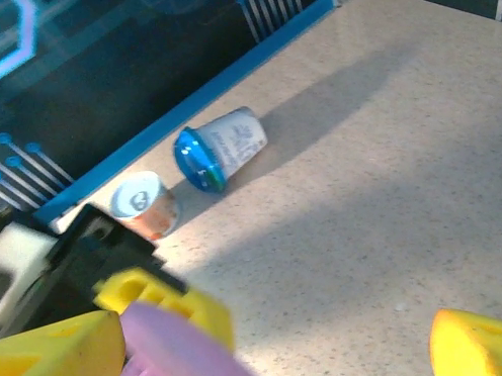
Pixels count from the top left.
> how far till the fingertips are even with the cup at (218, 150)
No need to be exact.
Approximately 16 inches.
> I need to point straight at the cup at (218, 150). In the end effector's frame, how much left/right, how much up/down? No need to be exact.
Move the gripper 3 inches to the left and 5 inches down.
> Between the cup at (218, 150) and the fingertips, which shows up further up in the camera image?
In the camera image, the cup at (218, 150) appears further up.
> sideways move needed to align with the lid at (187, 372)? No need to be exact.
It's 1 inch to the left.
